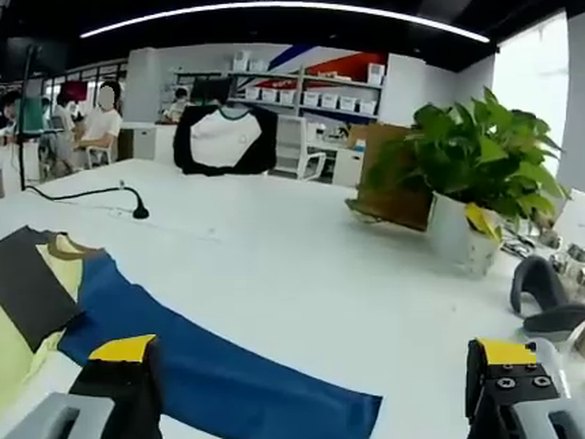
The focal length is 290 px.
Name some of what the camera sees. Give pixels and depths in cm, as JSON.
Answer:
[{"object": "white table", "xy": [290, 261], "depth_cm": 47.0}]

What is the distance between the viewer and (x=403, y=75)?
4412 millimetres

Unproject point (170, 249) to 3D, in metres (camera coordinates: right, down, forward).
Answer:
(-0.207, 0.051, 0.454)

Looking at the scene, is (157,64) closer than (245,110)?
No

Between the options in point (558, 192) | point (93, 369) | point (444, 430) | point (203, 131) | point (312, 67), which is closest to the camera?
point (93, 369)

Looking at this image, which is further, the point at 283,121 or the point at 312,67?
the point at 312,67

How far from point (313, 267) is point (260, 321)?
0.165 m

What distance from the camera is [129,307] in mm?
293

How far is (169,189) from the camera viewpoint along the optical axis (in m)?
0.779

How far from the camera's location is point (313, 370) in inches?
10.04

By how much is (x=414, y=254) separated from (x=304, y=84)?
4.968 m

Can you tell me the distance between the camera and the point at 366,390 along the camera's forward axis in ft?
0.757

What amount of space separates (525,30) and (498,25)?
49.9cm

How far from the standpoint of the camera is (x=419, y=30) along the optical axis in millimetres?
3445

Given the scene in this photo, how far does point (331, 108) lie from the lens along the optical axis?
4717 mm

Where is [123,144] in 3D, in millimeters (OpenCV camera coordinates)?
(-2289, -974, 3272)

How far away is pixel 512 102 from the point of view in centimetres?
251.4

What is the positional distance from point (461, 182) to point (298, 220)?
1.196 ft
